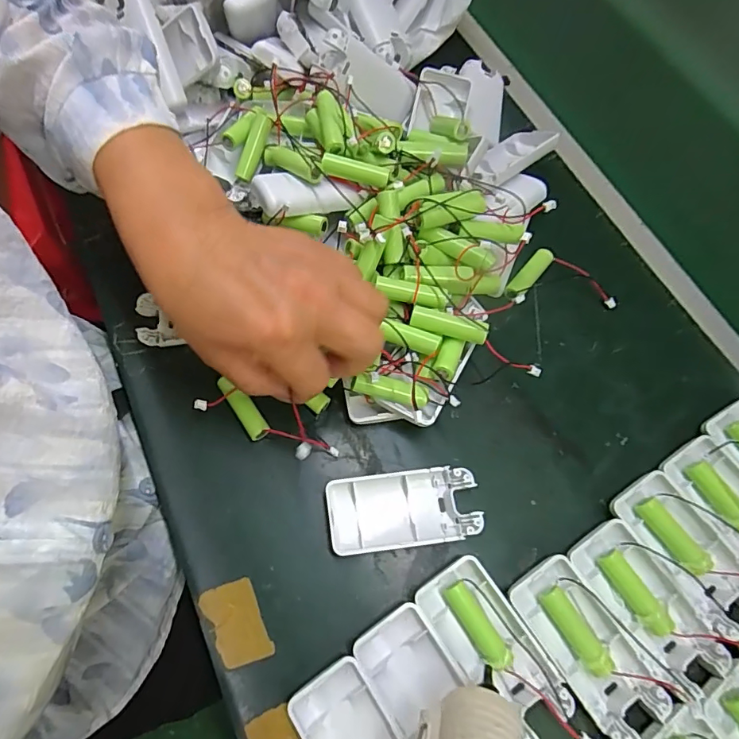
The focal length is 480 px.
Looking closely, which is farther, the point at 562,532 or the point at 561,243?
the point at 561,243

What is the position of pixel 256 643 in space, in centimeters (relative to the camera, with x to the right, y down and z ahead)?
(-6.8, 16.2, 27.8)

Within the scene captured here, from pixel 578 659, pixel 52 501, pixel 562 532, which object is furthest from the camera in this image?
pixel 562 532

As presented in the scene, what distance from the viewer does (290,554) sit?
0.985 feet

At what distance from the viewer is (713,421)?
1.166 ft

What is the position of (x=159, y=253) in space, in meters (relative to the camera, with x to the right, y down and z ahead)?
(-0.107, -0.058, 0.233)

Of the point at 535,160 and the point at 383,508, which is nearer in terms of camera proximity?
the point at 383,508

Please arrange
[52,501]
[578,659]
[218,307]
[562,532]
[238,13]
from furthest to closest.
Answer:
[238,13] → [562,532] → [578,659] → [218,307] → [52,501]

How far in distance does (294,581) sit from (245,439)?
0.096m

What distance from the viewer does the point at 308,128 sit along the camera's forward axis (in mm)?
372

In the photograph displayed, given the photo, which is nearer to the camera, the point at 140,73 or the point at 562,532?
the point at 140,73

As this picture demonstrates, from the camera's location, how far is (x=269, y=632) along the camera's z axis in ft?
0.925

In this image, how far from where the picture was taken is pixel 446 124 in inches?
15.46

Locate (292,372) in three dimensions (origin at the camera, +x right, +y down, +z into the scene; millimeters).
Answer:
(-41, 2, 250)

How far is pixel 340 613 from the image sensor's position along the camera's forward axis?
0.290m

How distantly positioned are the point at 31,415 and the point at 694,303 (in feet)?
1.499

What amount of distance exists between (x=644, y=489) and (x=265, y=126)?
0.367 m

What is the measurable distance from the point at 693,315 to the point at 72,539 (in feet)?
1.447

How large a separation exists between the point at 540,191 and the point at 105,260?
355mm

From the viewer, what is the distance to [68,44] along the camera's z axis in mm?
232

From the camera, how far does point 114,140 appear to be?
237mm

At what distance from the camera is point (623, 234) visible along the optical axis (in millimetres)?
423

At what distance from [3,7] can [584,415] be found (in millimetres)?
419
